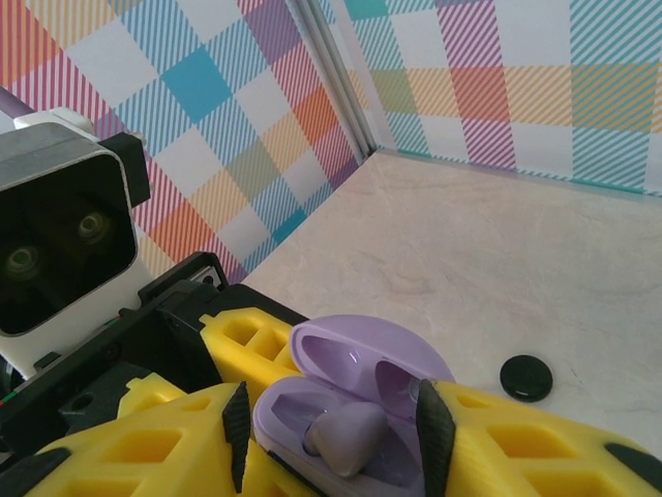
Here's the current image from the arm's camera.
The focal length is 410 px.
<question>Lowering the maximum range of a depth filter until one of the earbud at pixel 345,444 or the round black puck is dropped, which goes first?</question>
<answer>the round black puck</answer>
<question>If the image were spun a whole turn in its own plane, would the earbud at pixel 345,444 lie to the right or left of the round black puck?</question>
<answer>left</answer>
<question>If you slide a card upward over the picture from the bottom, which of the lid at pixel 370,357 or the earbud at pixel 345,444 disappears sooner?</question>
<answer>the earbud</answer>
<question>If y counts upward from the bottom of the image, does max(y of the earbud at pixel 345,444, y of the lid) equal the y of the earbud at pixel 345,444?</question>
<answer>no</answer>
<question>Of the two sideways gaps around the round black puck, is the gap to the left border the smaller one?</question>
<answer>no</answer>
